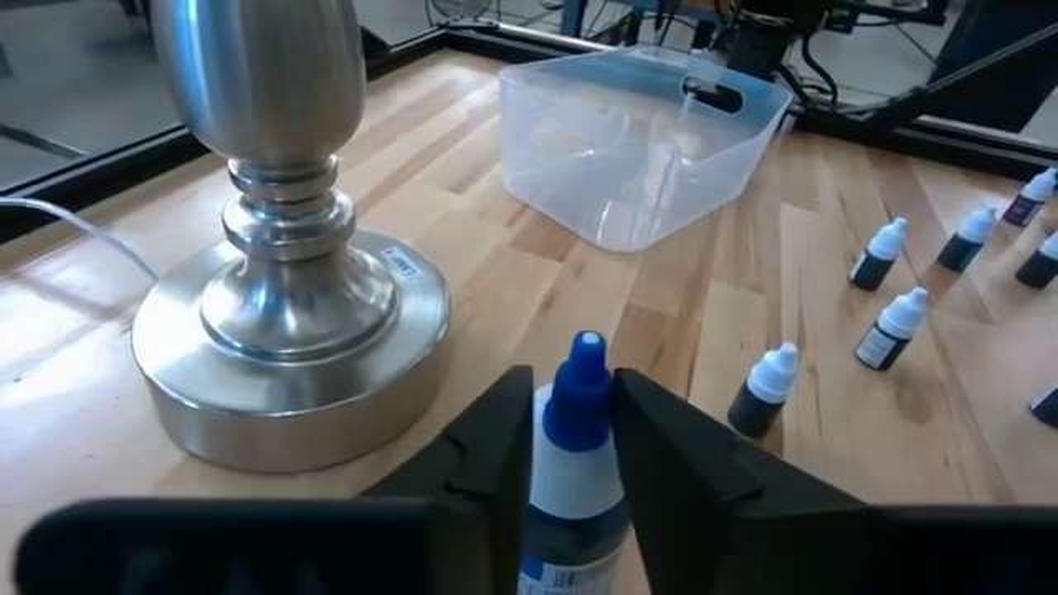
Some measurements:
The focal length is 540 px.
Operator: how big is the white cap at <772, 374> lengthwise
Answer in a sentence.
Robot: In the real world, the longest dimension of the white cap at <772, 374> is about 1.1 inches.
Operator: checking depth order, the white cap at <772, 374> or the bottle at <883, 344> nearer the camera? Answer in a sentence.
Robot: From the camera's viewpoint, the closer of the white cap at <772, 374> and the bottle at <883, 344> is the white cap.
